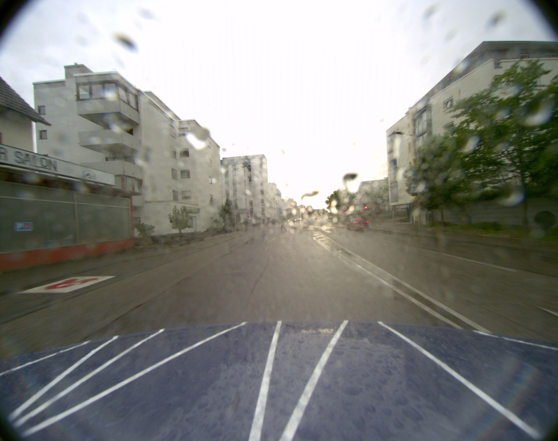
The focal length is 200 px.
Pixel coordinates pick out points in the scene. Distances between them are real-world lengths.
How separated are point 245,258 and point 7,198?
830 centimetres

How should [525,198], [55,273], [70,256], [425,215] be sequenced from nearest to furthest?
[55,273], [70,256], [525,198], [425,215]

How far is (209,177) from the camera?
29.1 m

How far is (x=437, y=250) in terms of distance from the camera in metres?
9.31

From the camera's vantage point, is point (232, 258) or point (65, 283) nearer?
point (65, 283)

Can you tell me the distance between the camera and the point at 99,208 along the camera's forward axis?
979 centimetres

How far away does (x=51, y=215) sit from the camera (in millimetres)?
7820

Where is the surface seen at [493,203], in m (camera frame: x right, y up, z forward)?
(15.36, 1.37, 14.08)

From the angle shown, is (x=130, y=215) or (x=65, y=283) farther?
(x=130, y=215)

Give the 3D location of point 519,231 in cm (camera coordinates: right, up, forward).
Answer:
(1348, -52, 1103)

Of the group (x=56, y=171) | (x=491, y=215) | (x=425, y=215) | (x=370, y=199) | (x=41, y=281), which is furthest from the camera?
(x=370, y=199)

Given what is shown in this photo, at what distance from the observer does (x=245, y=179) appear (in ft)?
188

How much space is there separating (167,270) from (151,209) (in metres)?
15.6

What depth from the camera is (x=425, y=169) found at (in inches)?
623

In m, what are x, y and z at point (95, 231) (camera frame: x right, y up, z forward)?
(-9.04, -0.45, 9.59)

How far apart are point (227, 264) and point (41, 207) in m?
7.46

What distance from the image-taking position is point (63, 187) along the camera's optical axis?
7.93 meters

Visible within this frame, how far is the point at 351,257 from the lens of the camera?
26.8 ft

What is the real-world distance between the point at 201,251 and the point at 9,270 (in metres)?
6.39

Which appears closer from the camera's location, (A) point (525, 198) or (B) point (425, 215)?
(A) point (525, 198)

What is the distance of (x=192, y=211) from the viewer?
23221 mm

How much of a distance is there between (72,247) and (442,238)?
20.2m

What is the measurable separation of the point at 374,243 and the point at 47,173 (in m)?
15.5
